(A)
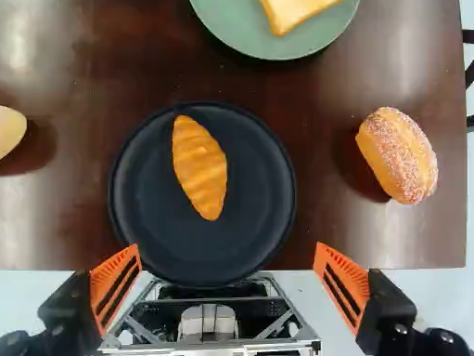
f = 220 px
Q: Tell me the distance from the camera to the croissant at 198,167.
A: 10.9 inches.
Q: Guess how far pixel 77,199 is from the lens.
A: 11.9 inches.
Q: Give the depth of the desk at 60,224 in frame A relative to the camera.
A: 11.7 inches.
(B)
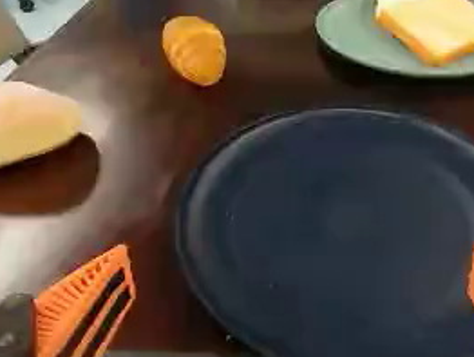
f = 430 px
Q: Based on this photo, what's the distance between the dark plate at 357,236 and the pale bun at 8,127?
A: 11.3 inches.
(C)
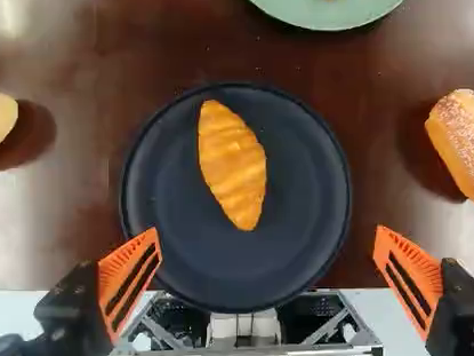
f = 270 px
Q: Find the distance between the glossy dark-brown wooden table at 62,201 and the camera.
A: 13.4 inches.
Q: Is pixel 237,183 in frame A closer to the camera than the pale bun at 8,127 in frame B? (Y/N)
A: Y.
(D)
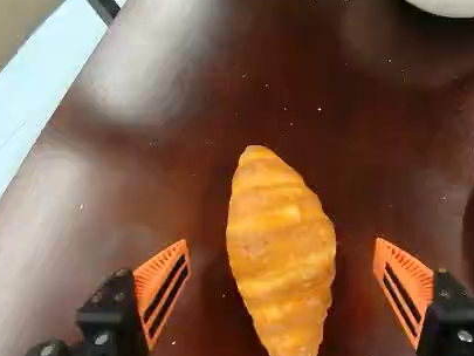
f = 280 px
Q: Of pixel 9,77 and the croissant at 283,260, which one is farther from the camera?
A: Pixel 9,77.
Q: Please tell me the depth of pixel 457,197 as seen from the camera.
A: 7.4 inches.
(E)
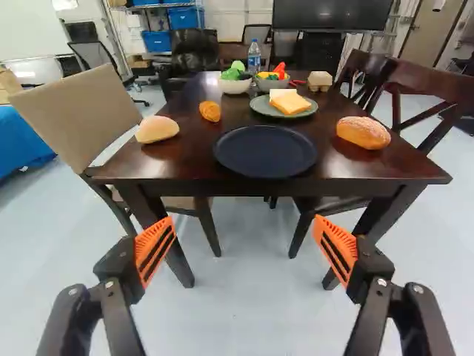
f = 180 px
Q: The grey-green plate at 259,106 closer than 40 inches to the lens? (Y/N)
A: Y.
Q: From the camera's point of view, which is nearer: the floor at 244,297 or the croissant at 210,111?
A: The croissant.
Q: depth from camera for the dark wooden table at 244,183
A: 15.0 inches.
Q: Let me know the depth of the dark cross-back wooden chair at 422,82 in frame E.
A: 25.2 inches.
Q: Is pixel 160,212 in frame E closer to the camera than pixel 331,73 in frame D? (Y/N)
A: N.
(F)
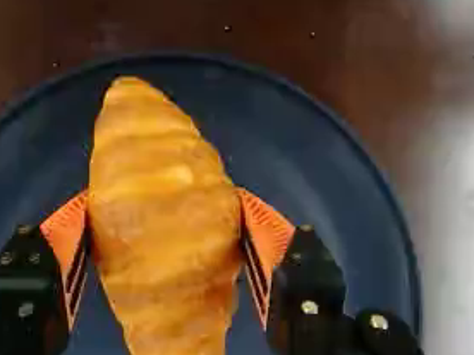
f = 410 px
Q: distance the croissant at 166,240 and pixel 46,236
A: 1.8 inches.
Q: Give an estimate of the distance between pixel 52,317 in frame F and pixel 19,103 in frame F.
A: 4.8 inches.
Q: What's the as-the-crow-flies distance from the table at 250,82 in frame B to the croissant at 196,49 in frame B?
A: 2.6 inches.
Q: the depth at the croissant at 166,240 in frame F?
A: 6.2 inches.
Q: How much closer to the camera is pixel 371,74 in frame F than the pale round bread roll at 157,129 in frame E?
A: 8.5 inches.
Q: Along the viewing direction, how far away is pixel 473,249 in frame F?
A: 10.3 inches.
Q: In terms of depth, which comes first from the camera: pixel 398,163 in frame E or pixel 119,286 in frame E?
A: Pixel 119,286 in frame E.
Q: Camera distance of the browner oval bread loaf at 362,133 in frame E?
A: 17.5 inches.
